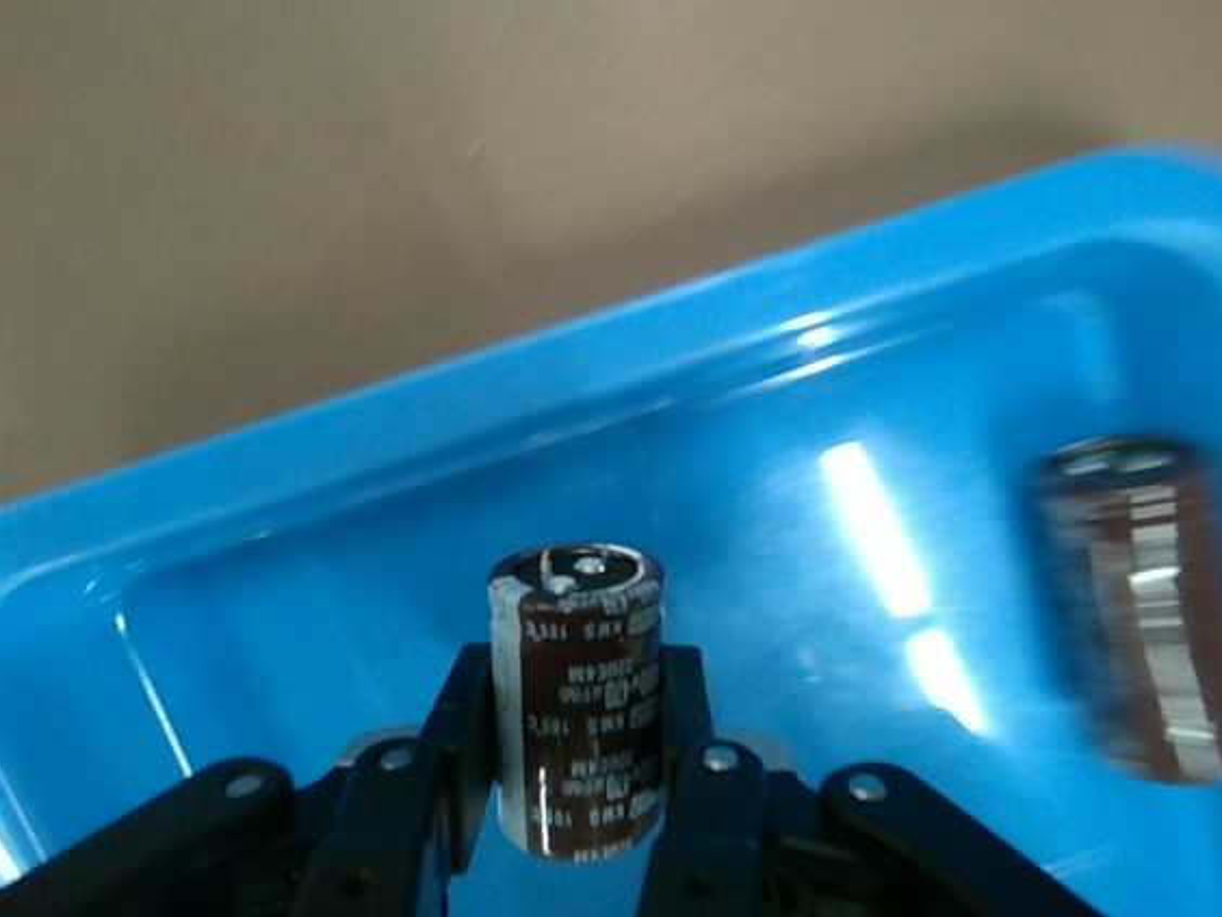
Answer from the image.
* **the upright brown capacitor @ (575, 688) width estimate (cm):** 2.8
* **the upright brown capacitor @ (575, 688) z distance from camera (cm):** 13.3
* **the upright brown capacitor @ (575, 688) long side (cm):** 5.1
